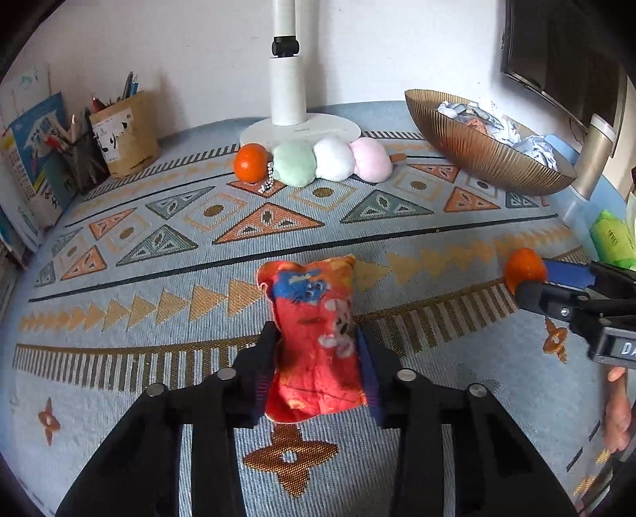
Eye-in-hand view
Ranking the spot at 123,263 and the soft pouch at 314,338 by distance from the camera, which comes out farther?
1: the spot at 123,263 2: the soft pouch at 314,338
1
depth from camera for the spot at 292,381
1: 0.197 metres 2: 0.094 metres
2
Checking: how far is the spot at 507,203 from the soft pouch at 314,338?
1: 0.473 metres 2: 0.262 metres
2
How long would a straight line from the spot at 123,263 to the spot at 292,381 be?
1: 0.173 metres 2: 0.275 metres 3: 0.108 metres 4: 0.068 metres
1
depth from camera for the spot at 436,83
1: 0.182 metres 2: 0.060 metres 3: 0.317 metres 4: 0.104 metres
3
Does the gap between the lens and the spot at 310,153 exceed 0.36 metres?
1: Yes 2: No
2
